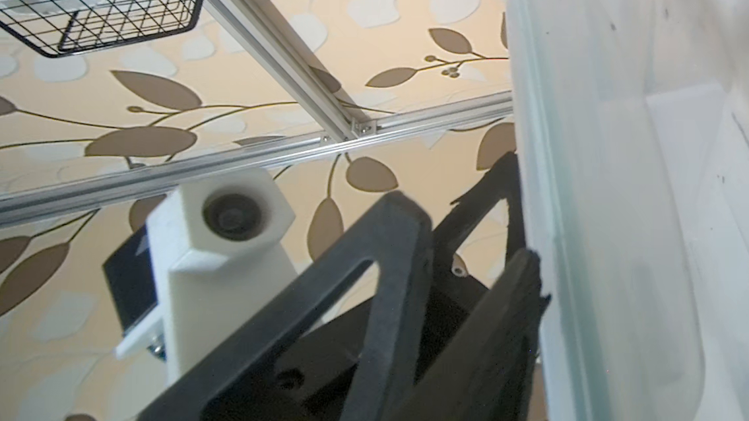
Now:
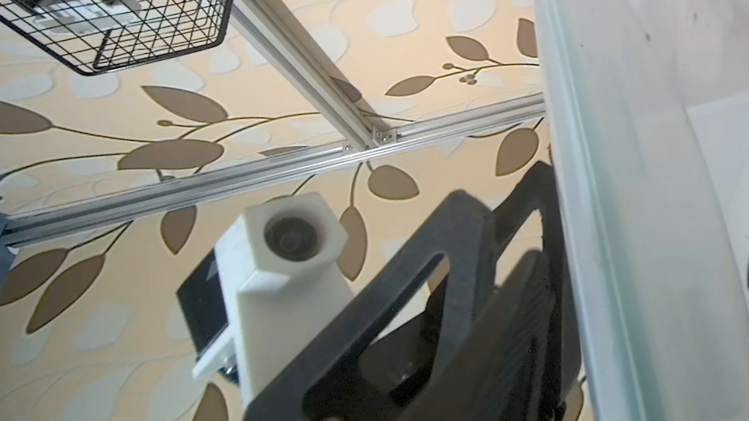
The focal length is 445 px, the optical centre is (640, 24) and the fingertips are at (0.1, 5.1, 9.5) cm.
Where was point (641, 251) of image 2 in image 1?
[588, 238]
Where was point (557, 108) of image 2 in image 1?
[522, 97]
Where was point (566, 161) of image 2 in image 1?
[528, 151]
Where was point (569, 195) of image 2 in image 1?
[529, 185]
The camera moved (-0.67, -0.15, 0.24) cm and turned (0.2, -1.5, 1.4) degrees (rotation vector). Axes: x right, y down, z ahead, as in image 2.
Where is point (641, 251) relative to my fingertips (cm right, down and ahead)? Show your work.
Match in image 1: (588, 238)
Lens distortion: small
Corrected for the turn = (588, 238) rotated by (-0.2, 1.5, -1.4) degrees = (605, 240)
Shift in x = 605 - 641 = -36 px
Pixels from centre = 605 - 640 = -35 px
Depth = (focal length × move right - pixels from centre × move ahead) / shift = (445 × (-0.67) - (-35) × 0.24) / (-36) = (-298.15 - (-8.4)) / (-36) = -289.75 / (-36) = 8.0 cm
Right of the camera ≈ 0.0 cm
Down from the camera ≈ 3.9 cm
Offset = (right, down, depth) - fingertips = (0.0, 3.9, 8.0) - (0.1, 5.1, 9.5) = (-0.1, -1.2, -1.5) cm
Would the fingertips close on that exact spot? maybe
